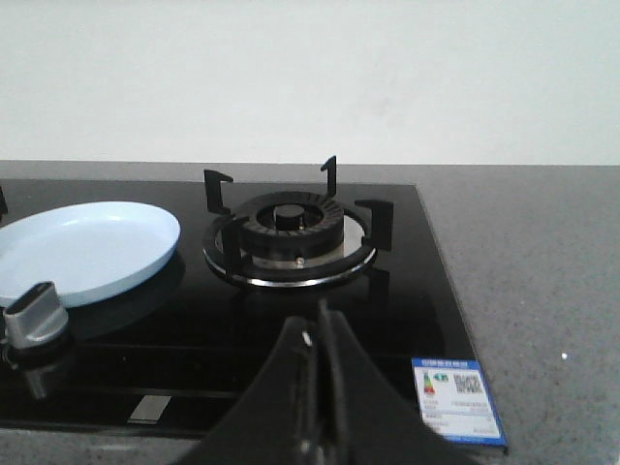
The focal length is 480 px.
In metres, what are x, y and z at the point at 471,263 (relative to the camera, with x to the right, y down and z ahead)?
(0.160, 0.041, 0.467)

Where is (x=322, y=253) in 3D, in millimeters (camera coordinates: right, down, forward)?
(14, 30, 449)

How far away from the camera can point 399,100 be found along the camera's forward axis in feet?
2.291

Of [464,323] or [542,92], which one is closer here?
[464,323]

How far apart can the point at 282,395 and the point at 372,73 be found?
25.92 inches

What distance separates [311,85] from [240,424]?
26.27 inches

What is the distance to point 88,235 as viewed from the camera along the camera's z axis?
502 millimetres

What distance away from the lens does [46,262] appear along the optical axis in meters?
0.452

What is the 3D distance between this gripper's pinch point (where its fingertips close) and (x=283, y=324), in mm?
261

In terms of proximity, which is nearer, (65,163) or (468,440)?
(468,440)

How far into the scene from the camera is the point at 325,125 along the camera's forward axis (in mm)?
723

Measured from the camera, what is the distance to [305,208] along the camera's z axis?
0.503m

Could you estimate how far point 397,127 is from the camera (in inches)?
28.24

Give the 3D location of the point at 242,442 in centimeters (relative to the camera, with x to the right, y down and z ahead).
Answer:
(-0.9, 3.0, 6.6)

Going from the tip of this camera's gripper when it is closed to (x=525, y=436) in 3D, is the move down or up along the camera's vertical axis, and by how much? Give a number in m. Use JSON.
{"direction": "down", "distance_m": 0.095}

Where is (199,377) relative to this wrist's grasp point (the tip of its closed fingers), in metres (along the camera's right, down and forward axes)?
(-0.075, 0.073, 0.205)

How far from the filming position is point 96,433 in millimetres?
286

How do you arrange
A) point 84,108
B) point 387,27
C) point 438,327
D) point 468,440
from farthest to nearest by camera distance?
point 84,108
point 387,27
point 438,327
point 468,440

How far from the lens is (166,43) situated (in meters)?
0.686

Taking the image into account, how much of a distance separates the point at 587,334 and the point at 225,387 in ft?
0.899

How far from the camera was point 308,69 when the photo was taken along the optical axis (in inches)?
27.05

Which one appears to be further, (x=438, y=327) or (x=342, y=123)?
(x=342, y=123)

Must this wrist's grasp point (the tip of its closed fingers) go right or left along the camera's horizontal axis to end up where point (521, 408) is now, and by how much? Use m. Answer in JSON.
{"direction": "right", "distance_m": 0.132}

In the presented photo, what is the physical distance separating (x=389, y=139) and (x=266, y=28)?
24.0 centimetres

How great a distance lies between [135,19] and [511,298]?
0.604 metres

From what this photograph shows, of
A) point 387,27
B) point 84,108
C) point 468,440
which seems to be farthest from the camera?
point 84,108

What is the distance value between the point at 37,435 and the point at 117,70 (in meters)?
0.561
